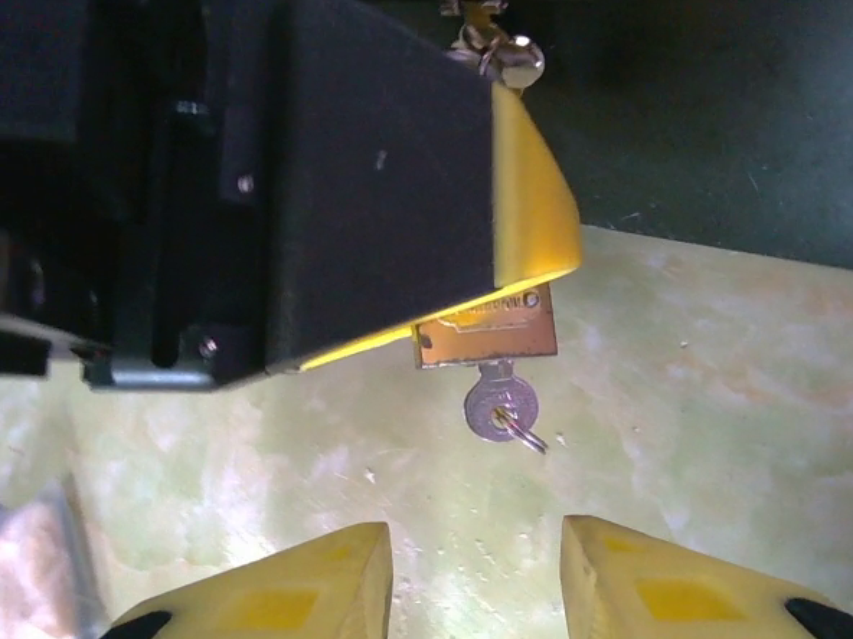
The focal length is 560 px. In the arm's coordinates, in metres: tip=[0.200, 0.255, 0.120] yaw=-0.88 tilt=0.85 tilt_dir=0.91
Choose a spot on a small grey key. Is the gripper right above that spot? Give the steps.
Small grey key: pixel (500, 409)
Going straight down, the gripper lands at: (553, 549)
Gap right in the image ≈ 0.002 m
Gap up in the image ≈ 0.027 m
Image right, in the arm's axes = (cos(yaw), sin(yaw)) = (cos(-0.88), sin(-0.88)) = (0.637, -0.771)
Image up, in the arm's axes = (-sin(yaw), cos(yaw)) = (0.771, 0.637)
Move = gap right × image right + gap up × image up = 0.002 × (0.637, -0.771) + 0.027 × (0.771, 0.637) = (0.022, 0.016) m
Goal = tip + move = (0.200, 0.255) + (0.022, 0.016) = (0.222, 0.271) m
Distance to move = √(0.022² + 0.016²) = 0.027 m
Lined up (within 0.02 m)? 0.027 ≥ 0.02, so no
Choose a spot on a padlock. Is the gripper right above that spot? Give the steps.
Padlock: pixel (484, 325)
Going straight down, the gripper lands at: (553, 549)
Gap right in the image ≈ 0.001 m
Gap up in the image ≈ 0.042 m
Image right, in the arm's axes = (cos(yaw), sin(yaw)) = (cos(-0.88), sin(-0.88)) = (0.637, -0.771)
Image up, in the arm's axes = (-sin(yaw), cos(yaw)) = (0.771, 0.637)
Move = gap right × image right + gap up × image up = 0.001 × (0.637, -0.771) + 0.042 × (0.771, 0.637) = (0.033, 0.026) m
Goal = tip + move = (0.200, 0.255) + (0.033, 0.026) = (0.233, 0.281) m
Distance to move = √(0.033² + 0.026²) = 0.042 m
Lined up (within 0.02 m)? 0.042 ≥ 0.02, so no
